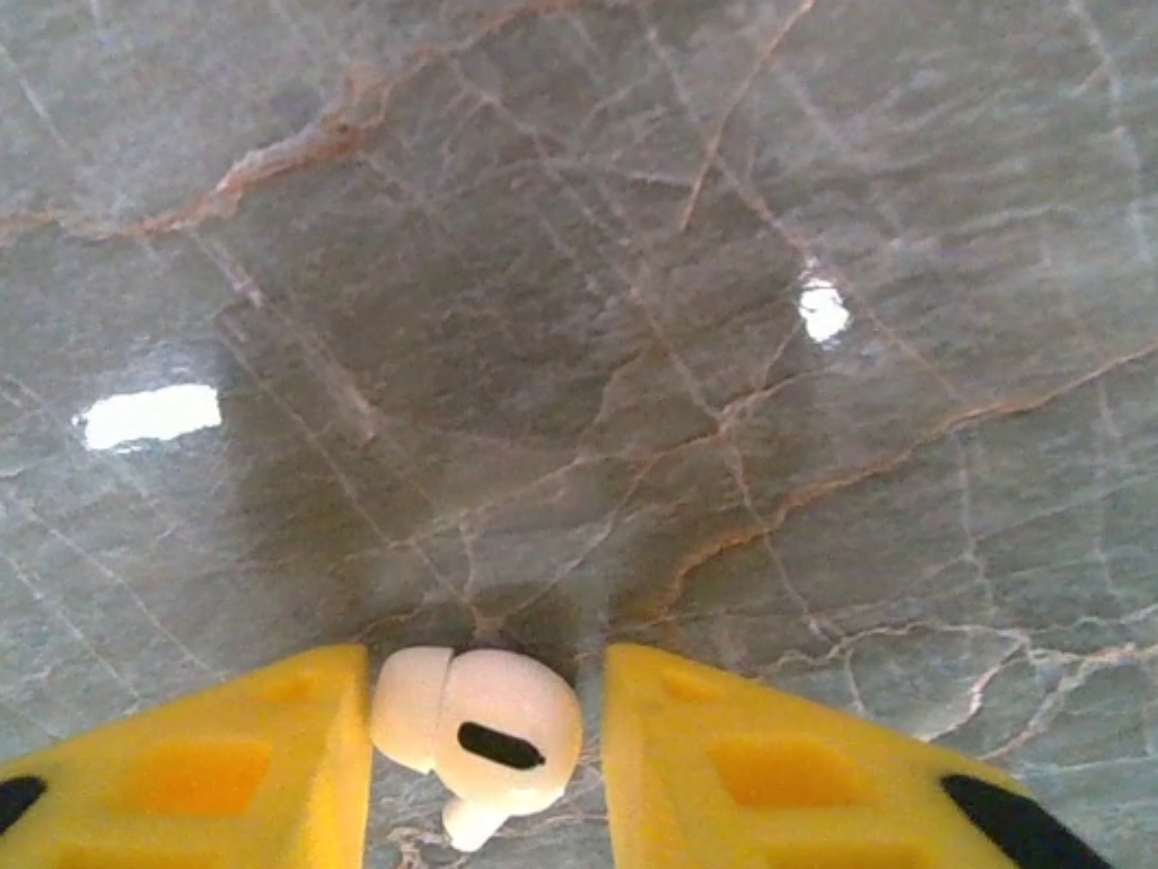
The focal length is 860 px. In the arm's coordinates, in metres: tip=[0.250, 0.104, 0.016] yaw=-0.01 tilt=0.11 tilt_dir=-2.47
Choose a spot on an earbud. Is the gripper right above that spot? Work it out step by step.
Earbud: pixel (484, 719)
Going straight down, the gripper lands at: (489, 684)
Gap right in the picture ≈ 0.001 m
Gap up in the picture ≈ 0.003 m
Picture right, in the arm's axes = (cos(yaw), sin(yaw)) = (cos(-0.01), sin(-0.01)) = (1.000, -0.010)
Picture up, in the arm's axes = (-sin(yaw), cos(yaw)) = (0.010, 1.000)
Move = gap right × picture right + gap up × picture up = 0.001 × (1.000, -0.010) + 0.003 × (0.010, 1.000) = (0.001, 0.003) m
New position = tip + move = (0.250, 0.104) + (0.001, 0.003) = (0.251, 0.107) m
Length of the move = √(0.001² + 0.003²) = 0.003 m
Lined up (within 0.02 m)? 0.003 < 0.02, so yes
